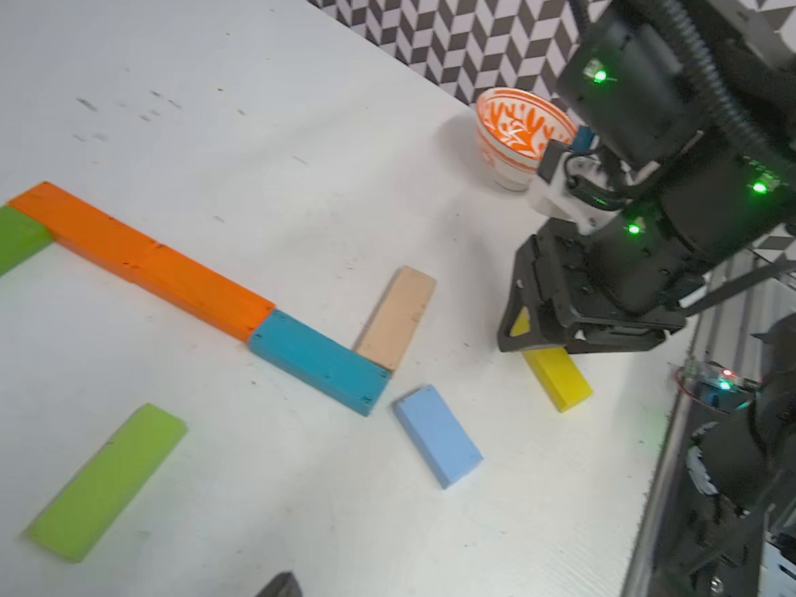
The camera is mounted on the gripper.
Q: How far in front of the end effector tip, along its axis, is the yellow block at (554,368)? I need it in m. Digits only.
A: 0.238
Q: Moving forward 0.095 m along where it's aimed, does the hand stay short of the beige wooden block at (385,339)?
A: yes
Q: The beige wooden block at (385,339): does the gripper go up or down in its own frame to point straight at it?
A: down
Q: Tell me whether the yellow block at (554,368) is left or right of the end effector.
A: right
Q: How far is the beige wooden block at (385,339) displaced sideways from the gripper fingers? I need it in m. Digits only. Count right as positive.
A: -0.049
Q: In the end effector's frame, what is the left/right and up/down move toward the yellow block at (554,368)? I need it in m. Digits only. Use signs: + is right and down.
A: 0.076, 0.100
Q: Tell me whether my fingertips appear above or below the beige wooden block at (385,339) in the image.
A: below
